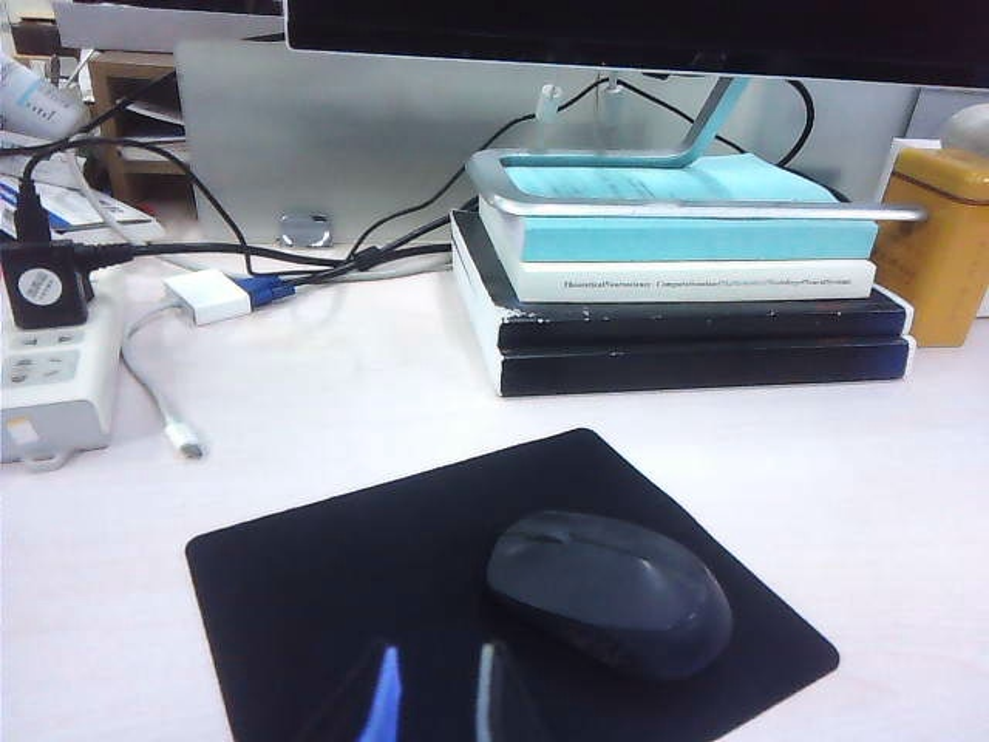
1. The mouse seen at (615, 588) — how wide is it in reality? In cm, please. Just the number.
5.4
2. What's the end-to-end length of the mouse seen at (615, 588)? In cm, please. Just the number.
9.6
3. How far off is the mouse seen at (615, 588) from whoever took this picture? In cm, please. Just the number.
26.2
